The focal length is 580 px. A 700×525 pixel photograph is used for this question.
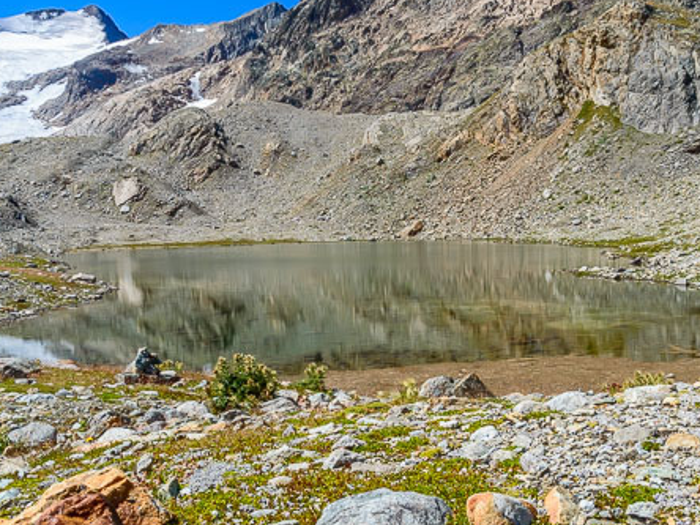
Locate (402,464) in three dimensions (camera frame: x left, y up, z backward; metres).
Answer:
(-1.09, -4.03, -11.60)

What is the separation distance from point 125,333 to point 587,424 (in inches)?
1446

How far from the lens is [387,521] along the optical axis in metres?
8.50

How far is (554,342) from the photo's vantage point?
3196cm

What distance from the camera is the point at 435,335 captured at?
36.2 meters

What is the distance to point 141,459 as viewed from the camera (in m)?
13.6

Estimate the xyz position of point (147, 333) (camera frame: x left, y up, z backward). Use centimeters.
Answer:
(1386, -497, -4265)

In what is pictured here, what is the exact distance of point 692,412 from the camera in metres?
12.6

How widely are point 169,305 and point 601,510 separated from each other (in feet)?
163

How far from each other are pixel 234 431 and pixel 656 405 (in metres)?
11.0

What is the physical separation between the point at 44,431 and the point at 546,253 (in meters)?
69.3

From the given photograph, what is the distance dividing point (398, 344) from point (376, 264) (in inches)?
1723

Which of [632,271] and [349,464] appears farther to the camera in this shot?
[632,271]

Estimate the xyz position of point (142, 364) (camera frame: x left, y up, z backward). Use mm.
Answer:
(9427, -4762, -28367)

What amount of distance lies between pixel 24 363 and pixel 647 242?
65139mm

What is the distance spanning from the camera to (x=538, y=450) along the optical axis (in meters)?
11.2

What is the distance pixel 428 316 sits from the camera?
41788 mm

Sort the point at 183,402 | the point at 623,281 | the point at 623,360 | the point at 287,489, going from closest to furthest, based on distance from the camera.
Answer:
the point at 287,489
the point at 183,402
the point at 623,360
the point at 623,281

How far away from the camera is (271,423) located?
56.0 ft

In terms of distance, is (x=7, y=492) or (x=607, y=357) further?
(x=607, y=357)

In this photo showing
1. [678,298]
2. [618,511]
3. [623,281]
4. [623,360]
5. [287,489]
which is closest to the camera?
[618,511]

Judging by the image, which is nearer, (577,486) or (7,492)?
(577,486)

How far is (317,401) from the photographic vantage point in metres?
22.1
